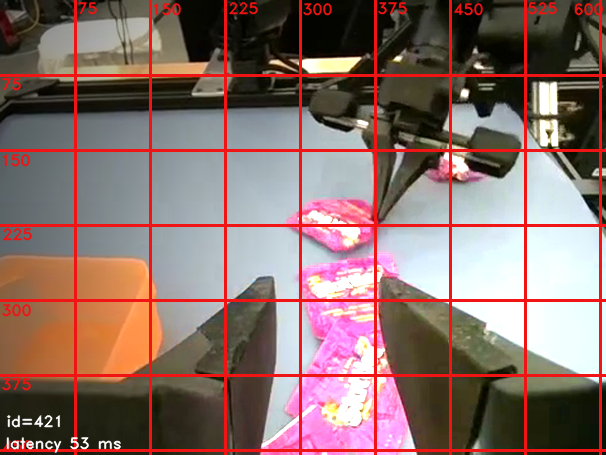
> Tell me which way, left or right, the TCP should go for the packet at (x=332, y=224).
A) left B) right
B
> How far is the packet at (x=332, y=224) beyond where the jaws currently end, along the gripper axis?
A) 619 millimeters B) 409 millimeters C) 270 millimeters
C
